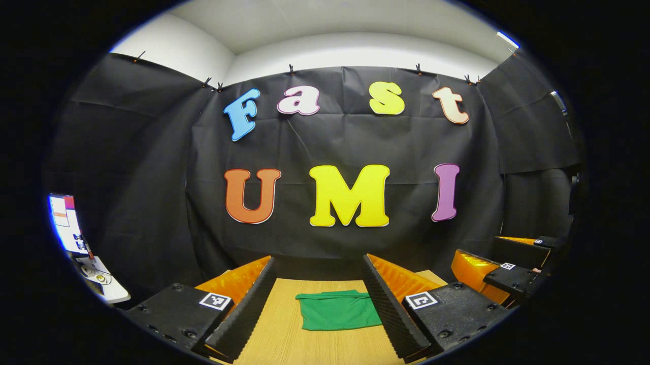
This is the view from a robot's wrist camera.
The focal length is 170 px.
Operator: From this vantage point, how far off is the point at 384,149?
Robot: The point at 384,149 sits about 628 mm away.
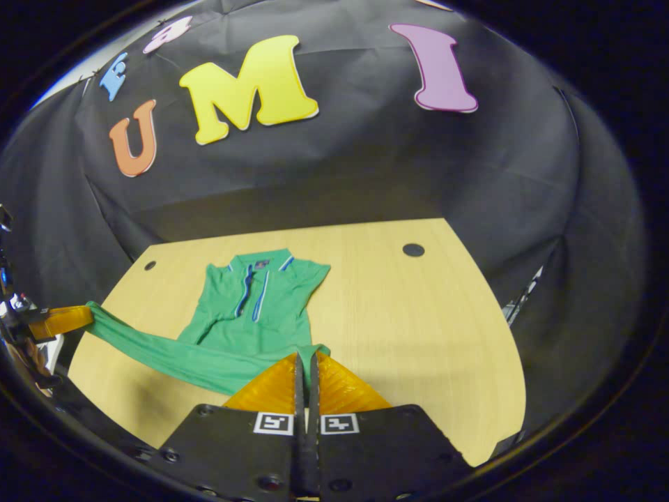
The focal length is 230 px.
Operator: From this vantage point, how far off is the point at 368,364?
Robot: The point at 368,364 sits about 303 mm away.
